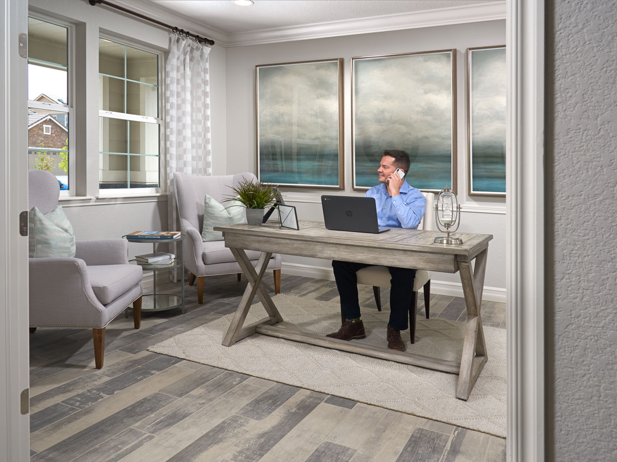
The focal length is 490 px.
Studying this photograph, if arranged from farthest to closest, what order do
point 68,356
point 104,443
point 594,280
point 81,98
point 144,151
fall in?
point 144,151, point 81,98, point 68,356, point 104,443, point 594,280

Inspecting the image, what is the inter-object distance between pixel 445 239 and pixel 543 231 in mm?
1620

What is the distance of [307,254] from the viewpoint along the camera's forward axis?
8.74 ft

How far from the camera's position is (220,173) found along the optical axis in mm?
5341

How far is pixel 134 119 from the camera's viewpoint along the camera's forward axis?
4459 millimetres

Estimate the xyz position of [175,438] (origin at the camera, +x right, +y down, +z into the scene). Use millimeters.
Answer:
(-522, 818, 1931)

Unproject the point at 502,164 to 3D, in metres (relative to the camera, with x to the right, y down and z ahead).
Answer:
(1.61, -0.56, 3.99)

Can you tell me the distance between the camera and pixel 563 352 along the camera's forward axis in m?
0.77

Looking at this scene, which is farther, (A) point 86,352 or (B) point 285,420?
(A) point 86,352

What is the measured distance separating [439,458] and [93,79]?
368 cm

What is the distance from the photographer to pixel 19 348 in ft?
4.70

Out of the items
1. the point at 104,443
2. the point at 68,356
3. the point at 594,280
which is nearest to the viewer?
the point at 594,280

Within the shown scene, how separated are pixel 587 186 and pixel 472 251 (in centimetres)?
158

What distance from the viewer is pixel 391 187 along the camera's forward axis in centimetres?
312

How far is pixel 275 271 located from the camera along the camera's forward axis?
4267 mm

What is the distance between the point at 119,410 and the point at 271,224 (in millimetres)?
1345

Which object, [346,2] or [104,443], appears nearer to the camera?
[104,443]

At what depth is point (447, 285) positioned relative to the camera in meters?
4.38

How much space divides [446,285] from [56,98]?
11.8 ft

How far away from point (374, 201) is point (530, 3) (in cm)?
184

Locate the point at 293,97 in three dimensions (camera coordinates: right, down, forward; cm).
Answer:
(-15, -135, 491)

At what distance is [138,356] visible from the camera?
2.81 m
